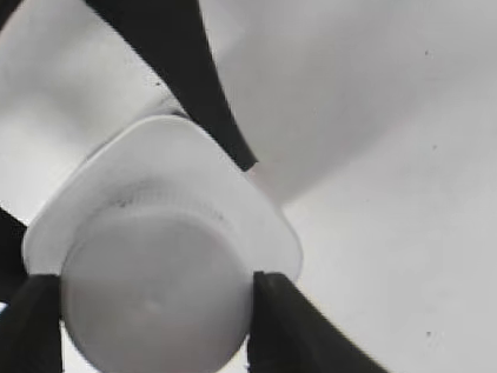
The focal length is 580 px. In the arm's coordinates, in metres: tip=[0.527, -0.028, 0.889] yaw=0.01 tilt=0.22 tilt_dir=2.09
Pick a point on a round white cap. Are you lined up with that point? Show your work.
Round white cap: at (152, 299)
Spot straight below the gripper: (158, 318)
Offset right in the image ~ -0.001 m
Offset up in the image ~ 0.006 m
Image right, in the arm's axes = (cos(yaw), sin(yaw)) = (cos(0.01), sin(0.01)) = (1.000, 0.010)
Image up, in the arm's axes = (-sin(yaw), cos(yaw)) = (-0.010, 1.000)
Move = offset right * image right + offset up * image up = -0.001 * (1.000, 0.010) + 0.006 * (-0.010, 1.000) = (-0.001, 0.006) m
Goal = tip + move = (0.527, -0.028) + (-0.001, 0.006) = (0.526, -0.022) m
Distance to move = sqrt((-0.001)**2 + 0.006**2) = 0.006 m
Lined up (within 0.02 m)? 0.006 < 0.02, so yes
